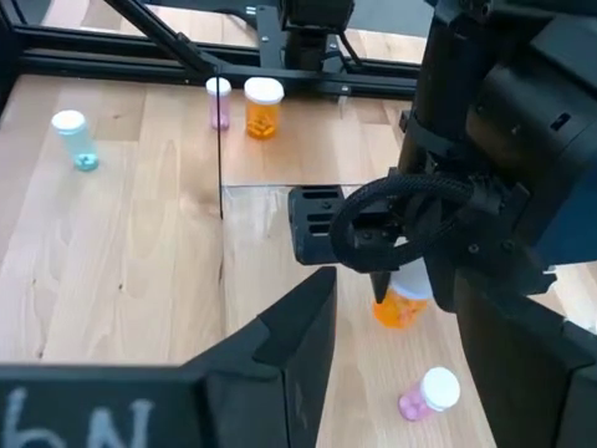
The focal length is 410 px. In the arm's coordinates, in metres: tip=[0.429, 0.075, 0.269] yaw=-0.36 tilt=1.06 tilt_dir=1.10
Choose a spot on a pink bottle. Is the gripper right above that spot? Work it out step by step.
Pink bottle: pixel (429, 397)
Going straight down, the gripper lands: below the picture
Error right in the picture: about 0.075 m
Error up in the picture: about 0.026 m
Picture right, in the arm's axes = (cos(yaw), sin(yaw)) = (cos(-0.36), sin(-0.36)) = (0.936, -0.352)
Picture up, in the arm's axes = (-sin(yaw), cos(yaw)) = (0.352, 0.936)
Move = error right * picture right + error up * picture up = 0.075 * (0.936, -0.352) + 0.026 * (0.352, 0.936) = (0.079, -0.002) m
Goal = tip + move = (0.429, 0.075) + (0.079, -0.002) = (0.508, 0.073) m
Length of the move = sqrt(0.079^2 + (-0.002)^2) = 0.079 m
Lined up (within 0.02 m)? 0.079 >= 0.02, so no
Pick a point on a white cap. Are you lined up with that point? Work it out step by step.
White cap: pixel (264, 91)
Going straight down, the gripper lands: below the picture
Error right in the picture: about -0.084 m
Error up in the picture: about 0.363 m
Picture right, in the arm's axes = (cos(yaw), sin(yaw)) = (cos(-0.36), sin(-0.36)) = (0.936, -0.352)
Picture up, in the arm's axes = (-sin(yaw), cos(yaw)) = (0.352, 0.936)
Move = error right * picture right + error up * picture up = -0.084 * (0.936, -0.352) + 0.363 * (0.352, 0.936) = (0.049, 0.369) m
Goal = tip + move = (0.429, 0.075) + (0.049, 0.369) = (0.478, 0.444) m
Length of the move = sqrt(0.049^2 + 0.369^2) = 0.372 m
Lined up (within 0.02 m)? 0.372 >= 0.02, so no
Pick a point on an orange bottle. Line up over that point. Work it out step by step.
Orange bottle: pixel (408, 294)
Going straight down, the gripper lands: below the picture
Error right in the picture: about 0.061 m
Error up in the picture: about 0.096 m
Picture right, in the arm's axes = (cos(yaw), sin(yaw)) = (cos(-0.36), sin(-0.36)) = (0.936, -0.352)
Picture up, in the arm's axes = (-sin(yaw), cos(yaw)) = (0.352, 0.936)
Move = error right * picture right + error up * picture up = 0.061 * (0.936, -0.352) + 0.096 * (0.352, 0.936) = (0.091, 0.068) m
Goal = tip + move = (0.429, 0.075) + (0.091, 0.068) = (0.520, 0.143) m
Length of the move = sqrt(0.091^2 + 0.068^2) = 0.114 m
Lined up before moving (within 0.02 m)? 0.114 >= 0.02, so no
